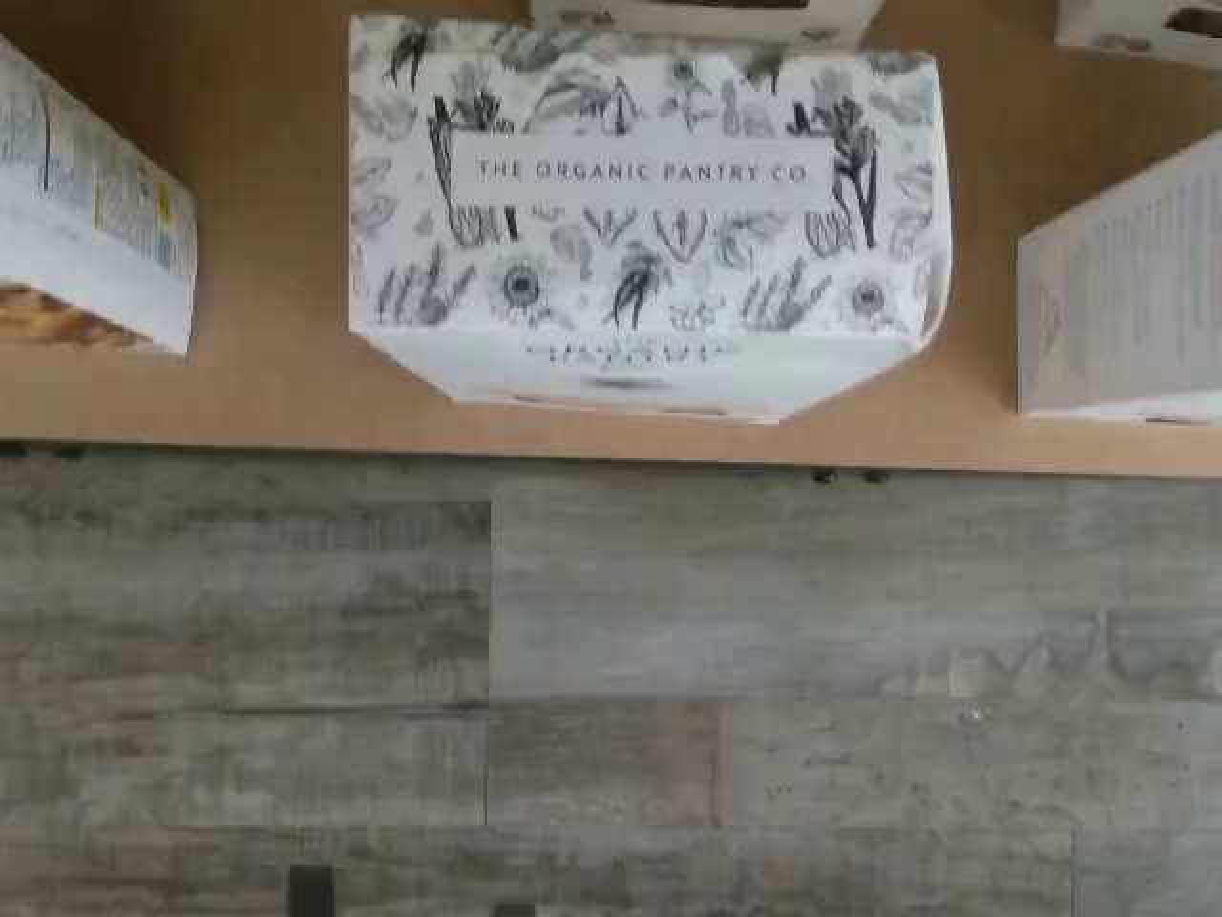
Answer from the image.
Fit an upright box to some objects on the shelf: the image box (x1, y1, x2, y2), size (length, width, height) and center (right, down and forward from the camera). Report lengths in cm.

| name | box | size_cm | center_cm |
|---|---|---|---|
| white cardboard box | [349, 17, 951, 422] | [12.0, 6.4, 19.0] | [0.6, -4.8, 32.4] |

